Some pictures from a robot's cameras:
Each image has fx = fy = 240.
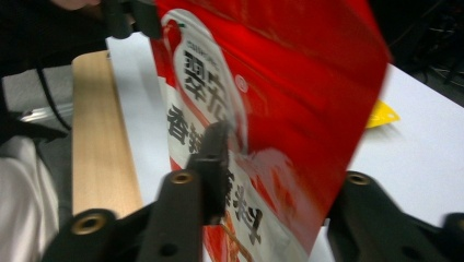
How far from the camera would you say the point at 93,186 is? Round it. about 11 inches
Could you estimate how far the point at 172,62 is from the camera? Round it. about 5 inches
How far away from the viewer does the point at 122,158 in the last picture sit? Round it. about 12 inches
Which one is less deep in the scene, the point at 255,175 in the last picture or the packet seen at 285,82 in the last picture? the packet seen at 285,82 in the last picture
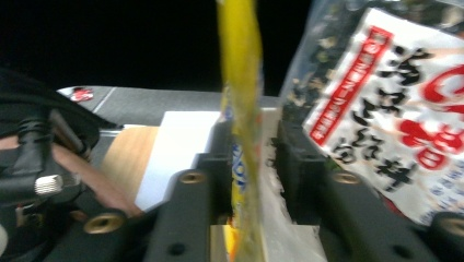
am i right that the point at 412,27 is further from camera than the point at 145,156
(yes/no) no
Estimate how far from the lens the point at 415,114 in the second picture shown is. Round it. about 5 inches
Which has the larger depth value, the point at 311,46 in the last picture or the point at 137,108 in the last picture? the point at 137,108 in the last picture
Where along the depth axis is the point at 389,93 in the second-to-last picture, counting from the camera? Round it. about 16 inches
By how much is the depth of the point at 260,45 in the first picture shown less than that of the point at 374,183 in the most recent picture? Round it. 2 inches
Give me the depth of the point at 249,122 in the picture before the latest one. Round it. about 3 inches
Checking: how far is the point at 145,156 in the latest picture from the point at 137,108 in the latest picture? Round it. about 46 inches
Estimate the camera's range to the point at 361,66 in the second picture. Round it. about 5 inches
